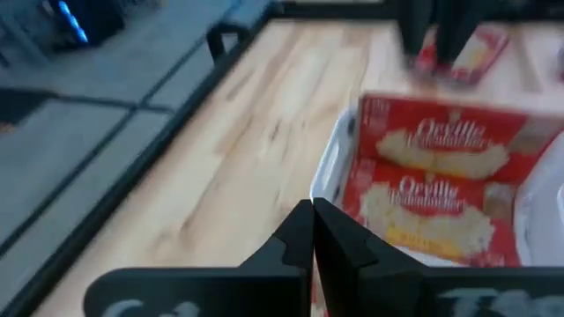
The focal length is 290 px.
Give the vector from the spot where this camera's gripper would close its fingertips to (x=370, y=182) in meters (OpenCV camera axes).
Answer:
(0.090, 0.006, 0.222)

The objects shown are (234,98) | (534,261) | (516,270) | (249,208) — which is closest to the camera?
(516,270)

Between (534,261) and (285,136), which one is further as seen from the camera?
(285,136)

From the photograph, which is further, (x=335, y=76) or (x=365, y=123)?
(x=335, y=76)

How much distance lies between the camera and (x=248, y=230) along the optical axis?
34.5 cm

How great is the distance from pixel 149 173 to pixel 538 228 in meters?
0.475

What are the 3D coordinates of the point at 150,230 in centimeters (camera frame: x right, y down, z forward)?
(-17.3, 8.9, 36.6)

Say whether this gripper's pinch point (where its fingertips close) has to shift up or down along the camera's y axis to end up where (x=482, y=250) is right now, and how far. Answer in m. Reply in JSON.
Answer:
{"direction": "down", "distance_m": 0.067}

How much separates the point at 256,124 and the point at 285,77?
0.468 feet

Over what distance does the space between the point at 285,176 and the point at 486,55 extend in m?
0.402

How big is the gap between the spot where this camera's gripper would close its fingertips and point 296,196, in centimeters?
25.6

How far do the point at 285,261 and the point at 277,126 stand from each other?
0.407m

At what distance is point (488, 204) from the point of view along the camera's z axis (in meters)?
0.299

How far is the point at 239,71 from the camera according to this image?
602 mm

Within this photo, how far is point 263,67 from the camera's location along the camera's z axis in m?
0.600

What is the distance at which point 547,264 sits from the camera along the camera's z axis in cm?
24.4

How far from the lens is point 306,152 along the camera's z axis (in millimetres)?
412

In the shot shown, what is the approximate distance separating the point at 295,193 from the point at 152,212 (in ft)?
0.643

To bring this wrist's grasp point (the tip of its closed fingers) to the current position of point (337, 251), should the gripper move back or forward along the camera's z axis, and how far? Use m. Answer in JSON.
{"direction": "back", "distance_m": 0.038}

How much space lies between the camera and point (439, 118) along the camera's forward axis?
0.967ft

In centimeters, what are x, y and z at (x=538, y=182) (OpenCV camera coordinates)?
(25.9, 2.2, 28.8)

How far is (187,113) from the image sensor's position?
492mm

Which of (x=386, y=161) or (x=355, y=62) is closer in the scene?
(x=386, y=161)

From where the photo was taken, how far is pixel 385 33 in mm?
640

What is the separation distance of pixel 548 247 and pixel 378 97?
0.204 meters

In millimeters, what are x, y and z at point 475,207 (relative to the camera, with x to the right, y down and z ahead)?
(202, 49, 300)

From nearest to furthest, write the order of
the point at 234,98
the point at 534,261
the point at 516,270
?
the point at 516,270 < the point at 534,261 < the point at 234,98
